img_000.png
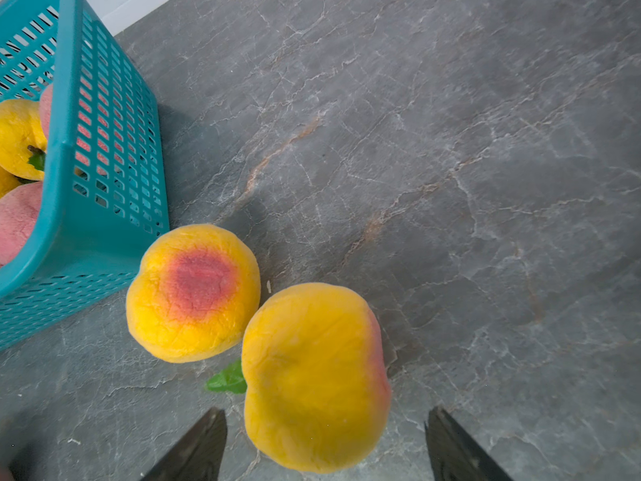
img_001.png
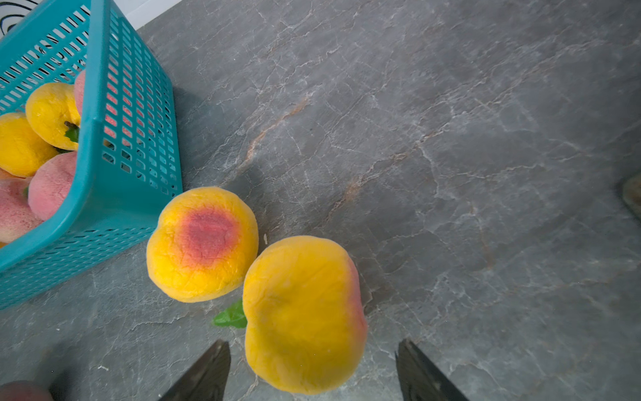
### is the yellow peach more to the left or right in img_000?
left

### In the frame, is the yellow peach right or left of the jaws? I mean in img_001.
left

